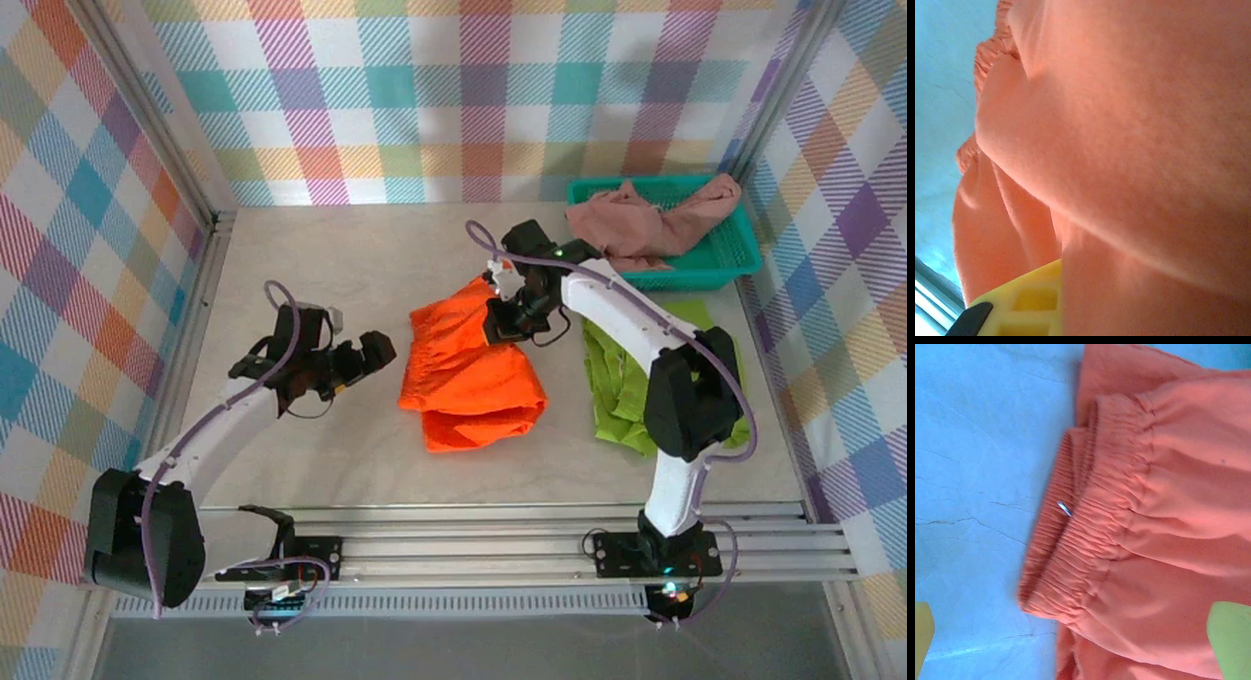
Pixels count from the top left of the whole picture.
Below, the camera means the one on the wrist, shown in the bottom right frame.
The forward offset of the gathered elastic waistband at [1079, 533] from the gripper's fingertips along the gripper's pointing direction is 9.8cm.
